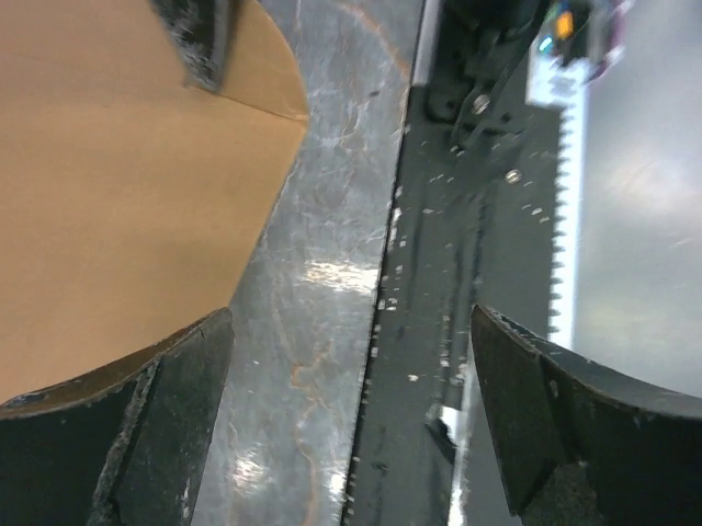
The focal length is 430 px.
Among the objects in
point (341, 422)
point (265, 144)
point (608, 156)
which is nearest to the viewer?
point (265, 144)

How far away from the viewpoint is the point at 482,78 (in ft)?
0.959

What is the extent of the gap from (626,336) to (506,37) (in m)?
0.220

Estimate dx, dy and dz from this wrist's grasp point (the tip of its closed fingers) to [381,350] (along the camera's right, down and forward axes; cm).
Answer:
(1.6, 3.3, 11.1)

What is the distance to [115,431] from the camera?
3.06 inches

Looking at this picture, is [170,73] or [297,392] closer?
[170,73]

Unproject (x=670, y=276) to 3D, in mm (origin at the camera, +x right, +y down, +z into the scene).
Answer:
(218, 9, 296)

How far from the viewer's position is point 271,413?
0.806ft

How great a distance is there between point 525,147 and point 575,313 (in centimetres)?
11.8

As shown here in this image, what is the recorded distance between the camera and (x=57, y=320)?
17.6cm

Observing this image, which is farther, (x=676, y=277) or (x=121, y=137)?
(x=676, y=277)

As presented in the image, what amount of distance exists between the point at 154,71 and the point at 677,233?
1.140 ft

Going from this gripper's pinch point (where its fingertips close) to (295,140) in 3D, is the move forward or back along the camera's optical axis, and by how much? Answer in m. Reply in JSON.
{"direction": "forward", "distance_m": 0.037}

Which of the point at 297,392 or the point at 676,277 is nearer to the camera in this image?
the point at 297,392

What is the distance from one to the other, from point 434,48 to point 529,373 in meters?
0.268

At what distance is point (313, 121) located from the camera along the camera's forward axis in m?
0.284

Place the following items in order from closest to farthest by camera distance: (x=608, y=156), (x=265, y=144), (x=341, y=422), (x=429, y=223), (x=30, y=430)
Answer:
1. (x=30, y=430)
2. (x=265, y=144)
3. (x=341, y=422)
4. (x=429, y=223)
5. (x=608, y=156)

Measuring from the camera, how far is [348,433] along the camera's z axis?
249 mm

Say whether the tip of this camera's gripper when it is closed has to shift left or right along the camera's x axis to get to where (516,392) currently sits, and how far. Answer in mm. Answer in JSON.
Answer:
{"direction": "right", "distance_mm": 43}

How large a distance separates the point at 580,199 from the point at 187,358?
0.924ft

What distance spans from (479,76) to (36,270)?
0.915 feet

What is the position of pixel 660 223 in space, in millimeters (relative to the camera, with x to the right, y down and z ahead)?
(216, -29, 303)

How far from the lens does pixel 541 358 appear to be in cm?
9.8

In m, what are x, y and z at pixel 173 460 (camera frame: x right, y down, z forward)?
(-0.044, 0.047, 0.102)

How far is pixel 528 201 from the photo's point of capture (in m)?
0.290

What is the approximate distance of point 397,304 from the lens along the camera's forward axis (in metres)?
0.267

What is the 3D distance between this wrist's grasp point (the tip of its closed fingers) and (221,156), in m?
0.099
